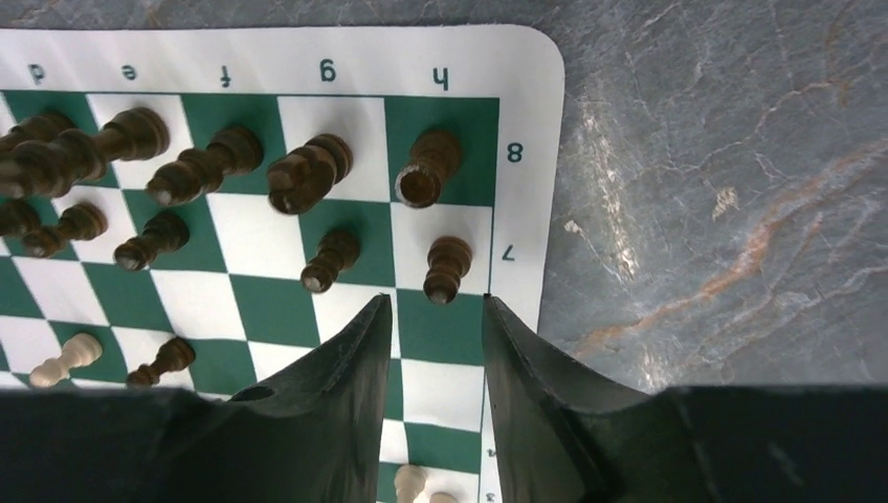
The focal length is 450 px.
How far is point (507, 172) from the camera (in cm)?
15.0
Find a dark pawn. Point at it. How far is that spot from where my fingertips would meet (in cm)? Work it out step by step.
Where the fingertips would meet: at (435, 306), depth ≈ 14.9 cm
Dark pawn: at (164, 236), depth ≈ 17.3 cm
Ahead = object depth - fingertip depth = 17.3 - 14.9 = 2.4 cm
Right of the fingertips ≈ -10.5 cm
Down from the fingertips ≈ -2.4 cm
Total distance = sqrt(ahead^2 + right^2 + down^2) = sqrt(2.4^2 + (-10.5)^2 + (-2.4)^2) = 11.0 cm
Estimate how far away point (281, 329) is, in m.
0.202
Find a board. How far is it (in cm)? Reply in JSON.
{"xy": [368, 84], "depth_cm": 14.4}
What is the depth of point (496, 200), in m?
0.156
